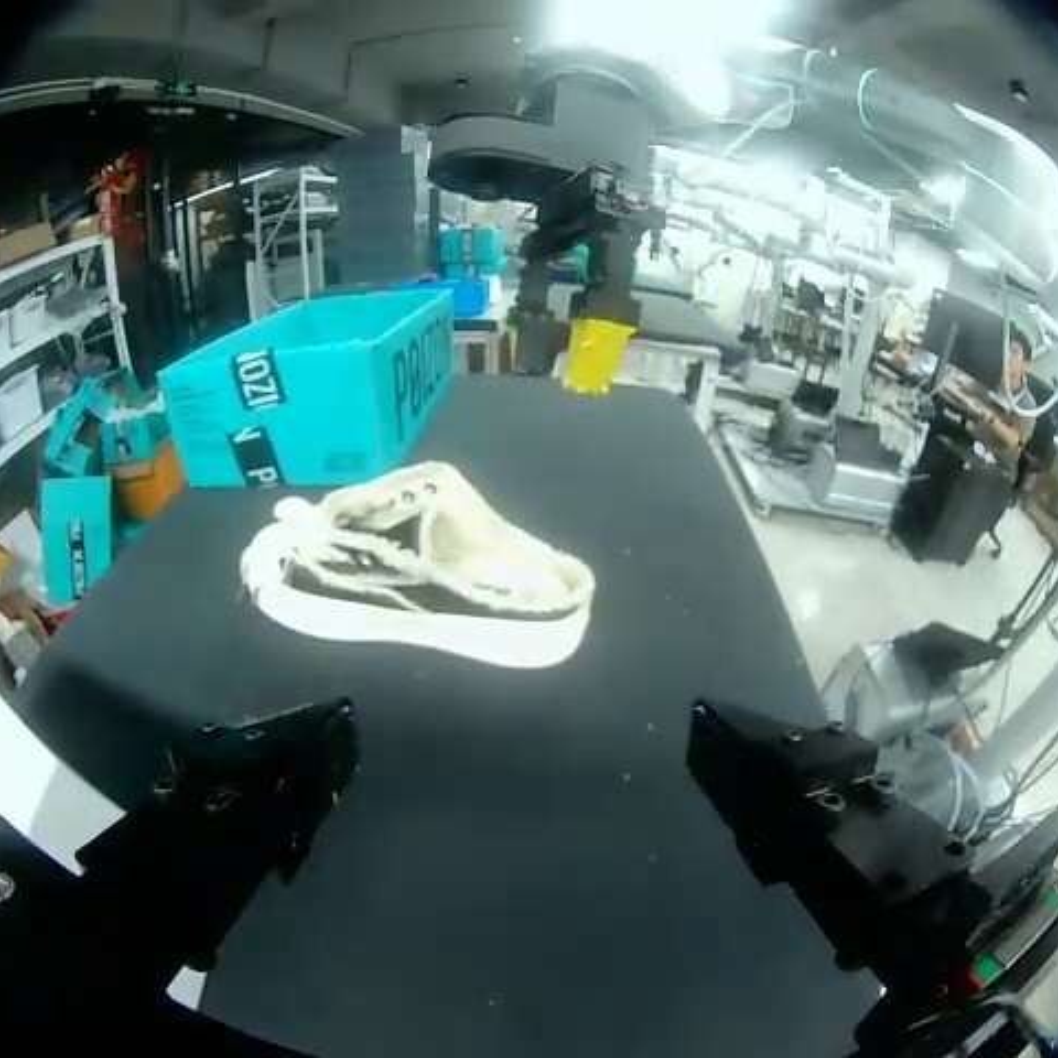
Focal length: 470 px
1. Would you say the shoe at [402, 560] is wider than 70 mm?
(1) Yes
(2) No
(1)
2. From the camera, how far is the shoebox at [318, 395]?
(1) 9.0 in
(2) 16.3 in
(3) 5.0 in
(2)
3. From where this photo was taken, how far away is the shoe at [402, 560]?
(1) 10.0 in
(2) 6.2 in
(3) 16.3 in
(1)
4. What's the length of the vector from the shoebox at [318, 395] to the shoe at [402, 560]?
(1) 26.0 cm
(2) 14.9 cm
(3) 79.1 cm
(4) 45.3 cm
(1)
